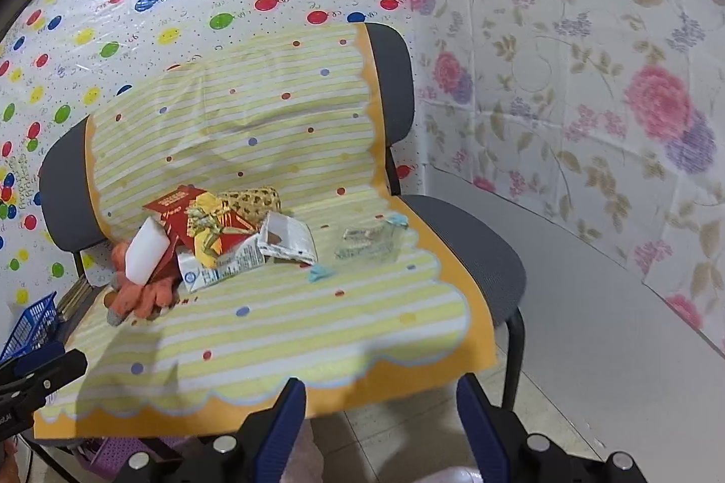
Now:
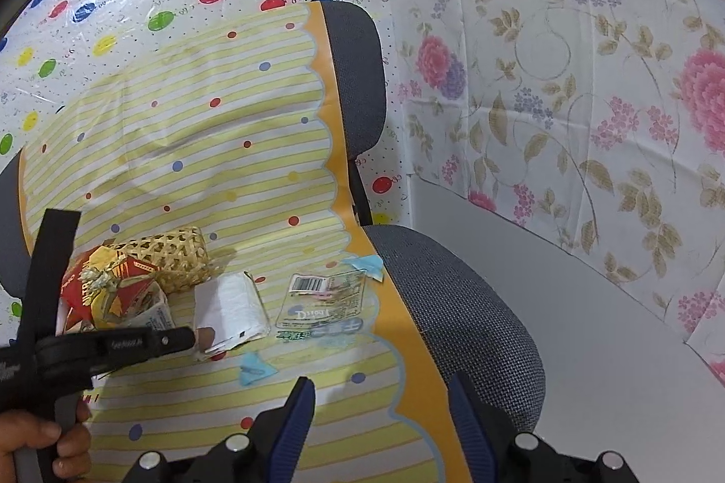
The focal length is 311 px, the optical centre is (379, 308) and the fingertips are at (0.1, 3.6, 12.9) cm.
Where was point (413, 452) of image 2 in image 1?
[449, 297]
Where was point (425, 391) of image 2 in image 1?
[454, 271]
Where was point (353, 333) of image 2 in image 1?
[402, 248]
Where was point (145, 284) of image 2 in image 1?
[244, 237]
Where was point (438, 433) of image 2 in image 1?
[464, 289]
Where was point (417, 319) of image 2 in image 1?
[445, 241]
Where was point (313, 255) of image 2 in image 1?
[363, 211]
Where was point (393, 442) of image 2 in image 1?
[436, 293]
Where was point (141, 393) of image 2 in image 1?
[237, 291]
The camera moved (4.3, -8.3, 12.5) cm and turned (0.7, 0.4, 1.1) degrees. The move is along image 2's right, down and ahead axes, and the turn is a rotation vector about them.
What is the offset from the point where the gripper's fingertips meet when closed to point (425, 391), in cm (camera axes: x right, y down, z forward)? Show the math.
Same point in image 1: (454, 271)
Lens distortion: small
Without the rotation = (454, 271) rotated by (-0.7, -0.4, -1.1) degrees = (451, 273)
Shift in y = 273 − 391 = -118 px
Pixels from centre = 273 − 308 = -35 px
Depth = (focal length × move down − pixels from centre × move ahead) ÷ shift = (311 × (-8.3) − (-35) × 12.5) ÷ (-118) = (-2581.3 − (-437.5)) ÷ (-118) = -2143.8 ÷ (-118) = 18.2 cm
Right of the camera ≈ 2.7 cm
Down from the camera ≈ 5.0 cm
From the fingertips = (right, down, depth) − fingertips = (2.7, 5.0, 18.2) − (0.1, 3.6, 12.9) = (2.6, 1.4, 5.3) cm
Would closing now pinch that exact spot? no
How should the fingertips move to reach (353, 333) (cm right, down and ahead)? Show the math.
Same point in image 1: (402, 248)
Lens distortion: small
Without the rotation = (402, 248) rotated by (-0.7, -0.4, -1.1) degrees = (399, 252)
Shift in y = 252 − 333 = -81 px
Pixels from centre = 252 − 308 = -56 px
Depth = (focal length × move down − pixels from centre × move ahead) ÷ shift = (311 × (-8.3) − (-56) × 12.5) ÷ (-81) = (-2581.3 − (-700)) ÷ (-81) = -1881.3 ÷ (-81) = 23.2 cm
Right of the camera = (x − centre x) × depth ÷ focal length = (353 − 379) × 23.2 ÷ 311 = -1.9 cm
Down from the camera = (y − centre y) × depth ÷ focal length = (333 − 308) × 23.2 ÷ 311 = 1.9 cm
From the fingertips = (right, down, depth) − fingertips = (-1.9, 1.9, 23.2) − (0.1, 3.6, 12.9) = (-2.0, -1.7, 10.3) cm
Would closing now pinch that exact spot? no
